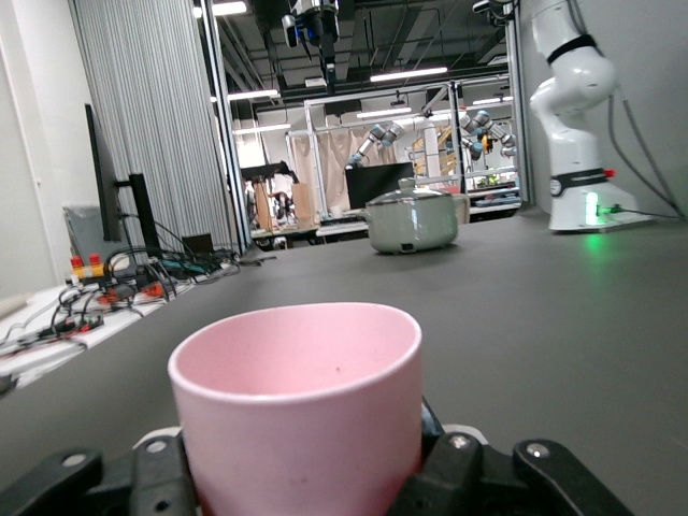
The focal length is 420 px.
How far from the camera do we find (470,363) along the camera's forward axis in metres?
0.362

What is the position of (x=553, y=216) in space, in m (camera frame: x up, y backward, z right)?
(0.119, -1.075, 0.533)

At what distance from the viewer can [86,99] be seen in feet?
8.673

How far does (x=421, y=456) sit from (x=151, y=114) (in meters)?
3.090

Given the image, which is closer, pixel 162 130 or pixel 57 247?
pixel 57 247

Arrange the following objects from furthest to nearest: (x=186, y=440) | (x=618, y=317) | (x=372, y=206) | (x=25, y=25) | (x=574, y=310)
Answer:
(x=25, y=25)
(x=372, y=206)
(x=574, y=310)
(x=618, y=317)
(x=186, y=440)

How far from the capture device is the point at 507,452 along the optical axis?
23.5cm

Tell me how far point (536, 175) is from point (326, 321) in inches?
66.22

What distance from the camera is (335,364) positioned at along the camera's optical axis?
146mm

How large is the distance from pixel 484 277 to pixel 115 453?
56.4 cm

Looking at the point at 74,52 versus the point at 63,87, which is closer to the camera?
the point at 63,87

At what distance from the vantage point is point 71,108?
245.4 centimetres

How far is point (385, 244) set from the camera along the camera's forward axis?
1100 millimetres

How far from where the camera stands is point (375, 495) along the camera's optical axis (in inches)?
3.70

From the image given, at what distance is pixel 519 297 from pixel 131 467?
20.30 inches

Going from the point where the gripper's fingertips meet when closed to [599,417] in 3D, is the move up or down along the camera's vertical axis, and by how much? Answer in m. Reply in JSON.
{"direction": "down", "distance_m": 0.034}

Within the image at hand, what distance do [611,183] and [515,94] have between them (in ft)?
2.550

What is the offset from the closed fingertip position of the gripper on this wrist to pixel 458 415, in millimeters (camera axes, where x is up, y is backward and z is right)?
(-42, -117, 86)

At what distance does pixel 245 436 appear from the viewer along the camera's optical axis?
0.086 meters

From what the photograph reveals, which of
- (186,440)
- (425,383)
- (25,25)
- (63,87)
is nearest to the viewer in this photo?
(186,440)

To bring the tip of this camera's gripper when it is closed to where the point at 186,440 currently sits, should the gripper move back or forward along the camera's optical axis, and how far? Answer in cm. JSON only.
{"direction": "back", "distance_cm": 6.4}

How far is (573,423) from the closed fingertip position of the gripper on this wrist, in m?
0.178

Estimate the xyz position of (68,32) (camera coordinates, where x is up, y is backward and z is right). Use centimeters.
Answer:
(142.6, -256.7, -173.5)

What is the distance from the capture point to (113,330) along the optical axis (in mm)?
707

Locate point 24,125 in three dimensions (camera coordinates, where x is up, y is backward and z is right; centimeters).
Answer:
(72.4, -218.2, -170.8)

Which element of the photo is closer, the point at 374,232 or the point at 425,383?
the point at 425,383

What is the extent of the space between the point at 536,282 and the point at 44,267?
254.9cm
